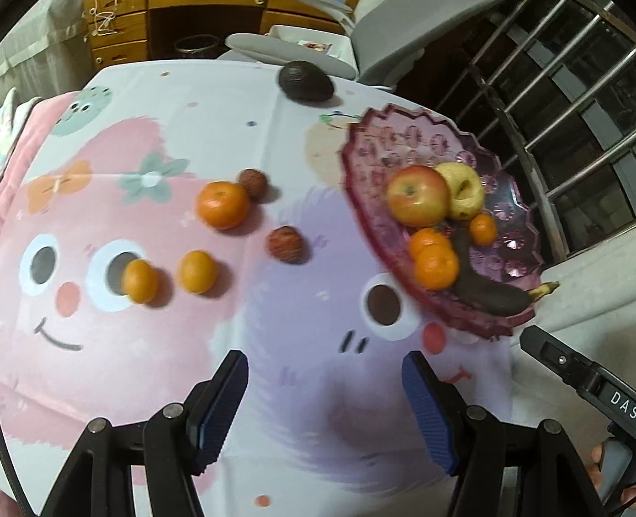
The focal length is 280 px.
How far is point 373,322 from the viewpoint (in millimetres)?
254

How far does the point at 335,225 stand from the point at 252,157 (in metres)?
0.12

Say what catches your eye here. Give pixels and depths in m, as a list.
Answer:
- desk (278, 409): 0.204 m
- red-yellow apple (418, 195): 0.260 m
- large tangerine (224, 204): 0.225 m
- yellow apple (463, 189): 0.286 m

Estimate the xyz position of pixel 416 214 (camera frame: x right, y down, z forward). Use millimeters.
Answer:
(96, -44, 263)

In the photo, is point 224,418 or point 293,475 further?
point 293,475

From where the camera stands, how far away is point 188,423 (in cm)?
6.8

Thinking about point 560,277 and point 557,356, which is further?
point 560,277

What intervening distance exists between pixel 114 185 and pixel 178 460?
0.956 feet

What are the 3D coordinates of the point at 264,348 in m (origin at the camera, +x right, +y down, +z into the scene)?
(-0.044, 0.073, 0.221)

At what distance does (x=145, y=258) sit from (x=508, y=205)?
429mm

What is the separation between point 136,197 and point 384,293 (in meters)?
0.27

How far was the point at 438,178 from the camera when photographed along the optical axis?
26.0 centimetres

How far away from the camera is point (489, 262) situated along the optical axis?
30.1 cm

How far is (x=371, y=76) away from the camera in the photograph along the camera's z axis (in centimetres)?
48.8

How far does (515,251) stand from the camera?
0.963 feet

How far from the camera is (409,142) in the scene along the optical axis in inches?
12.37

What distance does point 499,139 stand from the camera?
18.73 inches

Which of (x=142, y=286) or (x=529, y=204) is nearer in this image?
(x=142, y=286)
